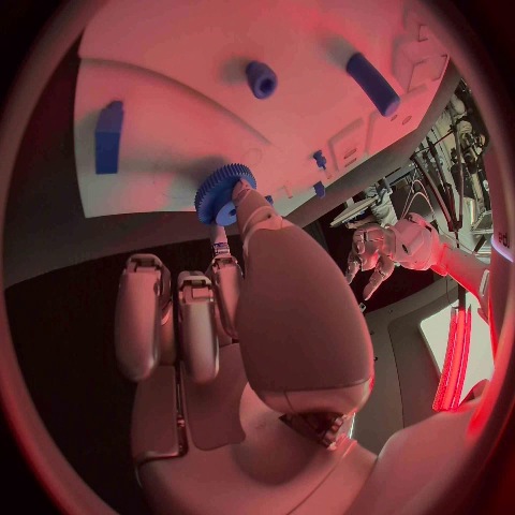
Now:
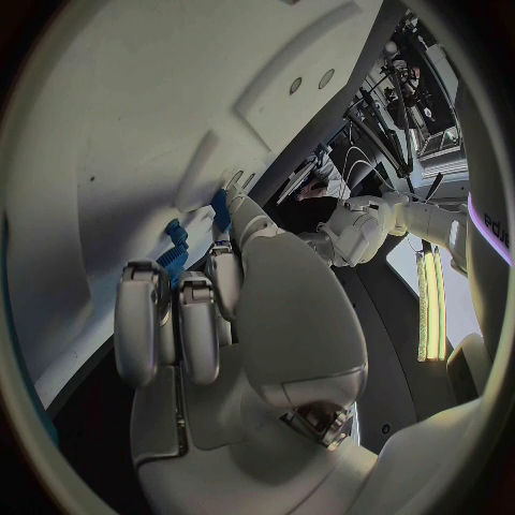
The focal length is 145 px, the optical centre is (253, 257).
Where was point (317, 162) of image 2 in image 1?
[376, 199]
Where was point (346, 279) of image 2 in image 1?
[375, 330]
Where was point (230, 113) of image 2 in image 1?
[368, 115]
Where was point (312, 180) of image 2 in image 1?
[368, 217]
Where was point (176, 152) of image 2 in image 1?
[351, 116]
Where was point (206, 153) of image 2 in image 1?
[357, 126]
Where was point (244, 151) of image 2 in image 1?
[361, 140]
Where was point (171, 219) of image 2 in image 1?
[321, 149]
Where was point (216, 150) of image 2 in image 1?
[360, 128]
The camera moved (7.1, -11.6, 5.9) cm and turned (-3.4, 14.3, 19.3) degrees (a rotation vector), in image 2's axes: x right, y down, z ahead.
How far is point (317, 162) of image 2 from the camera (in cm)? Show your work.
Same point in image 1: (376, 199)
Lens distortion: too large to triangulate
Estimated depth ~ 129.9 cm
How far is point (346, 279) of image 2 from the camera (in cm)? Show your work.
Same point in image 1: (375, 330)
Lens distortion: too large to triangulate
Estimated depth ~ 226.0 cm
